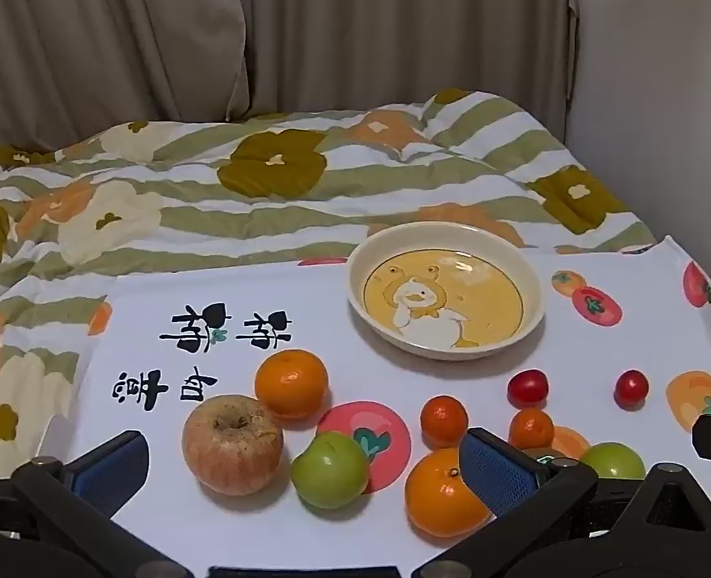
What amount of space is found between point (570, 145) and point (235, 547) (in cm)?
160.0

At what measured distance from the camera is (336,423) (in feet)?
1.234

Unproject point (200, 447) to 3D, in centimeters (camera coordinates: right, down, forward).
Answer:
(-10.0, 10.3, 29.1)

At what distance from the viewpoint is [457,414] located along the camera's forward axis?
347 millimetres

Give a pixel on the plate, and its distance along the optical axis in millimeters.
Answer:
[447, 289], 493 millimeters

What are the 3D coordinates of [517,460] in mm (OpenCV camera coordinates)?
(43, 43, 115)

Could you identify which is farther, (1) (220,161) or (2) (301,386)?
(1) (220,161)

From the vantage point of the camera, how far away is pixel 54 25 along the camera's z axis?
1.084 meters

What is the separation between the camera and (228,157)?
1140 millimetres

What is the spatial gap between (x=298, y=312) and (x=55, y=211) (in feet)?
2.794

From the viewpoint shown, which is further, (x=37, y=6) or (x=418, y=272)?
(x=37, y=6)

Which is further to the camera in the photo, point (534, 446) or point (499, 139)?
point (499, 139)

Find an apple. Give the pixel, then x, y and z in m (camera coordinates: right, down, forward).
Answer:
(233, 443), at (-0.077, 0.099, 0.291)

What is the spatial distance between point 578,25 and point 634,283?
116.5 centimetres

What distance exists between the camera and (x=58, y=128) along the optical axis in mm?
1341

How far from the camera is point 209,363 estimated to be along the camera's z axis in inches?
16.68

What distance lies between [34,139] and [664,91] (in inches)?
74.04

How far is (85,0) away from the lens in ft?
3.457

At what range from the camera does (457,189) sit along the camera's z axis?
97.4 centimetres
